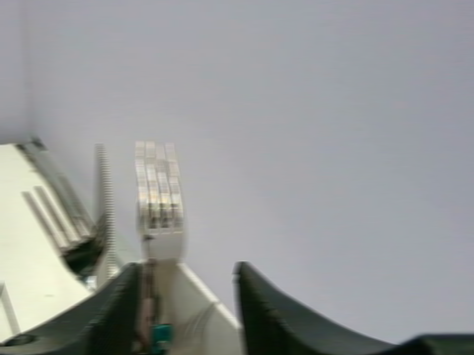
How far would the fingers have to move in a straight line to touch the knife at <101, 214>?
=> 80 millimetres
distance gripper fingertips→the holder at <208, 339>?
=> 77 millimetres
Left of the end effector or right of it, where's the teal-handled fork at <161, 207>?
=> left
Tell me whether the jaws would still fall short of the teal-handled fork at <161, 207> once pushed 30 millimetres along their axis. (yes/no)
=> yes
